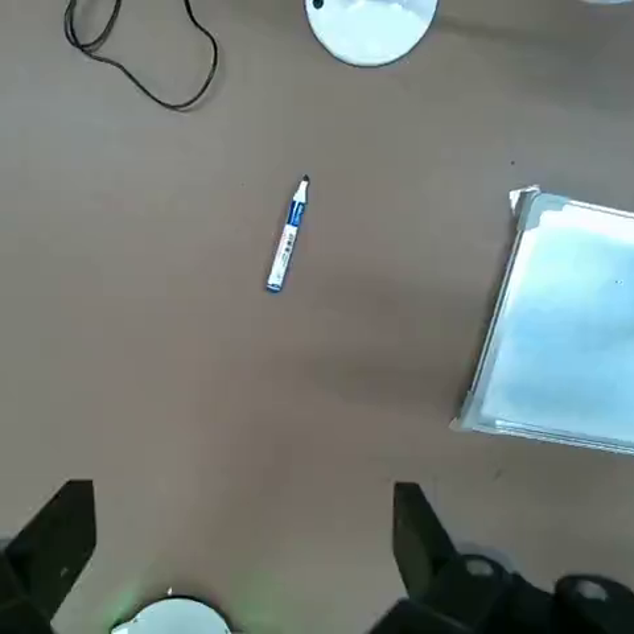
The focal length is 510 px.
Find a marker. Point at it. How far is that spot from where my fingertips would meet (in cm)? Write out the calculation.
Where the fingertips would meet: pixel (247, 490), depth ≈ 15.6 cm
Marker: pixel (300, 198), depth ≈ 57.8 cm
Forward = object depth - fingertip depth = 57.8 - 15.6 = 42.2 cm
Right of the fingertips ≈ 3.8 cm
Down from the fingertips ≈ -19.2 cm
Total distance = √(forward² + right² + down²) = √(42.2² + 3.8² + (-19.2)²) = 46.5 cm
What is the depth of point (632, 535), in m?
0.702
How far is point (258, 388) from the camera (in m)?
0.633
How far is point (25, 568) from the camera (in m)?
0.106
